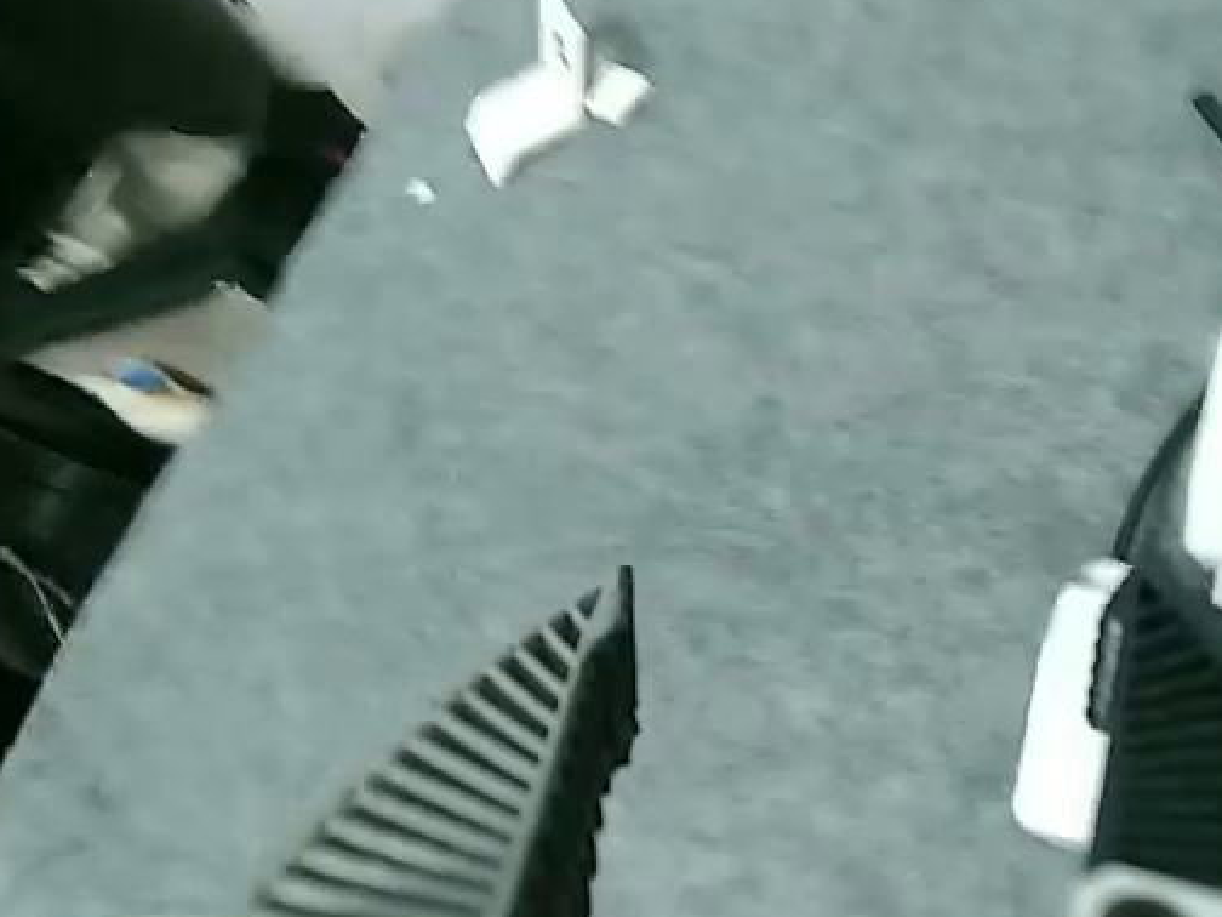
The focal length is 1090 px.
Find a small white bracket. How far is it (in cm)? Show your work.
Location: (554, 88)
Edges: (478, 160), (593, 42)
Apparent size = sqrt((593 - 478)^2 + (160 - 42)^2) = 165 px
True size ≈ 5.8 cm
Depth = focal length * true size / apparent size = 1090 * 5.8 / 165 = 38.3 cm
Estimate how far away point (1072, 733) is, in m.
0.208
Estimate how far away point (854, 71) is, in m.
0.335
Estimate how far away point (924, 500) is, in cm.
27.0
